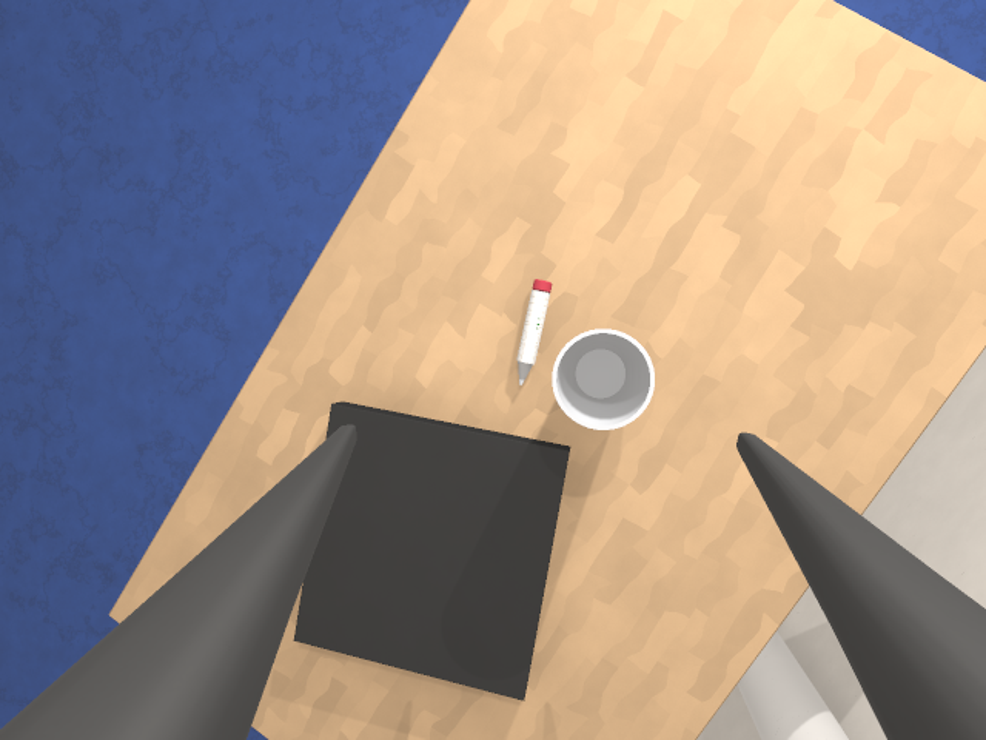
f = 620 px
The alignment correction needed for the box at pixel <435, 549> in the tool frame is 6.9 centimeters left and 29.2 centimeters down.
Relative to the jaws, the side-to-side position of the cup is 7.2 centimeters right.
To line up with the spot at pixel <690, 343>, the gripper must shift right.
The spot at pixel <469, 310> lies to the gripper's left.
